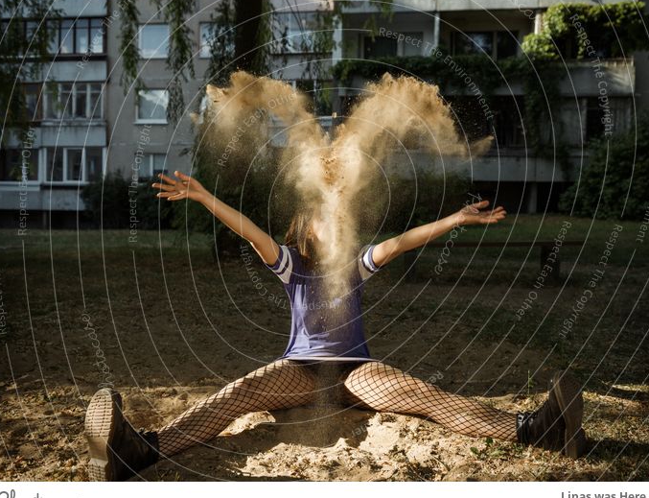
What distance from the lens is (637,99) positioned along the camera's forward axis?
7.20 meters

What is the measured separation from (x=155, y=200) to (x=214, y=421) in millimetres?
6994

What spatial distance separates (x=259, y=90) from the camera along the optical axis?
544 cm

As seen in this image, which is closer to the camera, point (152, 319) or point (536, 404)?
point (536, 404)

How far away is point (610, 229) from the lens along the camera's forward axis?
8.54 meters

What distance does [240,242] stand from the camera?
8.62m

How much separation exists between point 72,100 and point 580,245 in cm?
789

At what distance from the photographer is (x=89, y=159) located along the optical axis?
1069cm

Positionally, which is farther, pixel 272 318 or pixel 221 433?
pixel 272 318

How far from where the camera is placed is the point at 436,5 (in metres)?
6.70

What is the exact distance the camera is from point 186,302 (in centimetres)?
723

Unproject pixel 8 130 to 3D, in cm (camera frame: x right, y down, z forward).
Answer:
(-322, -120, 690)

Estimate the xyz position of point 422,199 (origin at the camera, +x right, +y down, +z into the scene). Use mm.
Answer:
(1119, -571, 7737)

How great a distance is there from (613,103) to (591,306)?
2280mm

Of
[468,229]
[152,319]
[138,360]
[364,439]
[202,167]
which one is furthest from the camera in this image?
[468,229]

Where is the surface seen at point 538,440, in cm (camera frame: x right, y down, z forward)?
(114, 102, 362)

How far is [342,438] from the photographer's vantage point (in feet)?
12.8

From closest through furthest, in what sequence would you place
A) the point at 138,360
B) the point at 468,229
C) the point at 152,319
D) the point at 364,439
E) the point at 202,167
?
the point at 364,439 → the point at 138,360 → the point at 152,319 → the point at 202,167 → the point at 468,229

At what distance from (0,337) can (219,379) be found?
223 centimetres

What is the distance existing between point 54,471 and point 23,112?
4.13 m

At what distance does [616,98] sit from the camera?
732 cm

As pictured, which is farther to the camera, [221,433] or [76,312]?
[76,312]

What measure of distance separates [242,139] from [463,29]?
10.0ft
